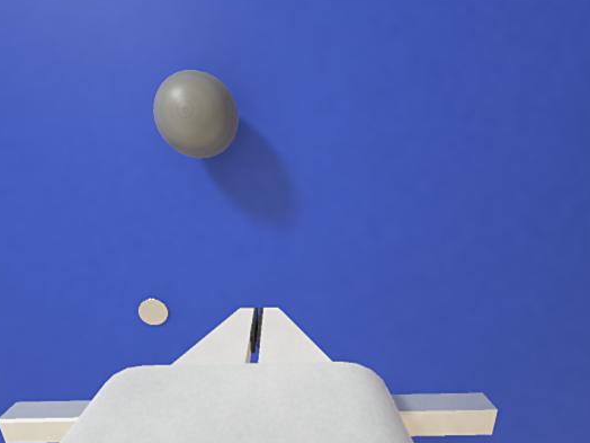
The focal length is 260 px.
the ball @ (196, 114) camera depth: 144 mm.
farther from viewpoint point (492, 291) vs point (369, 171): Point (492, 291).
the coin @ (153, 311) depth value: 221 mm.
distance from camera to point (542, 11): 200 mm.
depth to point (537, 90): 212 mm.
